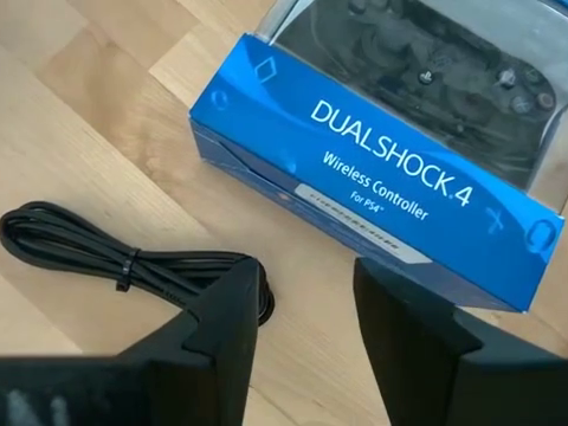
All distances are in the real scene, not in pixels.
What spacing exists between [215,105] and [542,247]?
0.16 meters

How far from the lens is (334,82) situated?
0.568 ft

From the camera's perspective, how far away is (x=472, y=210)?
171 mm

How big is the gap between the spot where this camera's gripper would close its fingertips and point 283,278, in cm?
11.1

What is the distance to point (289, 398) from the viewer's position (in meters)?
0.21

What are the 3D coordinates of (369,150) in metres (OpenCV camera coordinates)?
(0.038, -0.027, 0.170)

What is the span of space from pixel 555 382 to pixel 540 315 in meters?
0.24

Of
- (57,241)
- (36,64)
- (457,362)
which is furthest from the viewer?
(36,64)

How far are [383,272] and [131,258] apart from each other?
5.61 inches

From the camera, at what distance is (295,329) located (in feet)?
0.70

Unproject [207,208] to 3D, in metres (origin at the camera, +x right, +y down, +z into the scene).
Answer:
(-0.044, -0.002, 0.220)

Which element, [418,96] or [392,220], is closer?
[392,220]

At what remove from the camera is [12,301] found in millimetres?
200

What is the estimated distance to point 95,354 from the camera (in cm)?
19.8

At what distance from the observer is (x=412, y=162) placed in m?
0.17

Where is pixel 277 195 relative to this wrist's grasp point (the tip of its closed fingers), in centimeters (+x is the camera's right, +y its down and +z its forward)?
(-1.1, -2.8, 10.0)

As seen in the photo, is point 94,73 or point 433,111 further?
point 94,73

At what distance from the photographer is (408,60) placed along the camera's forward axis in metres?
0.20

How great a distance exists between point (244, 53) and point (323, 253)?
11.6 centimetres

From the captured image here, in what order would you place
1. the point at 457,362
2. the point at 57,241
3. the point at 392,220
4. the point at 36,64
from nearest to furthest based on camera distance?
1. the point at 457,362
2. the point at 392,220
3. the point at 57,241
4. the point at 36,64

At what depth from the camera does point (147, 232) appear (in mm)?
214

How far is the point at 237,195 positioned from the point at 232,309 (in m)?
0.15

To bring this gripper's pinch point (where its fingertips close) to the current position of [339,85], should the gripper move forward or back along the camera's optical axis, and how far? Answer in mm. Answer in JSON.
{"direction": "forward", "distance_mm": 64}

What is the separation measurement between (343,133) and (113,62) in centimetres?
15.4

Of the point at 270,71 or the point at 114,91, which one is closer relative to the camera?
the point at 270,71

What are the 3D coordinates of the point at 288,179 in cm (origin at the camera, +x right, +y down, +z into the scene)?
(0.2, -1.5, 17.5)

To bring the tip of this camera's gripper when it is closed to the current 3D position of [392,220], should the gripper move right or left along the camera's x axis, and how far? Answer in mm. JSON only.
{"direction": "right", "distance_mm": 40}
